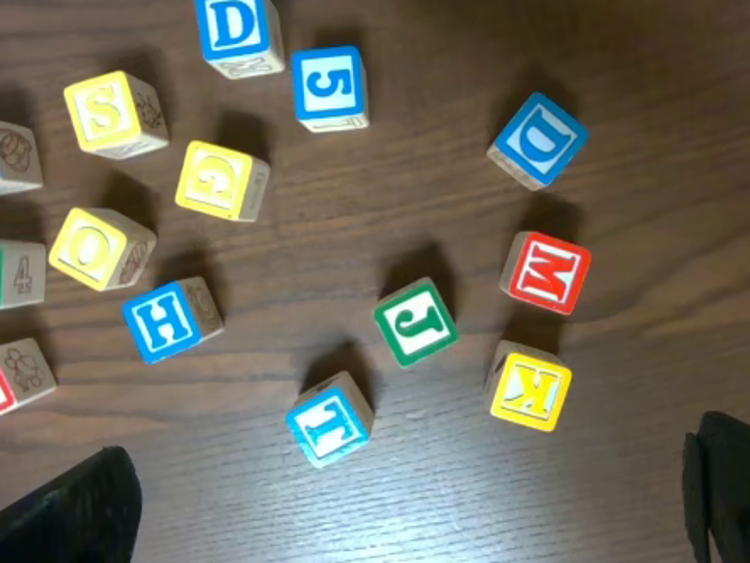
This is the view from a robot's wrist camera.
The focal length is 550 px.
If the arm picks up objects in order from the right of the image to the left, which does it grab first, the yellow cube @ 119,120 or the block @ 543,137?
the block
To centre the block @ 543,137 by trimming the frame, which side should I trim, left or right?
left
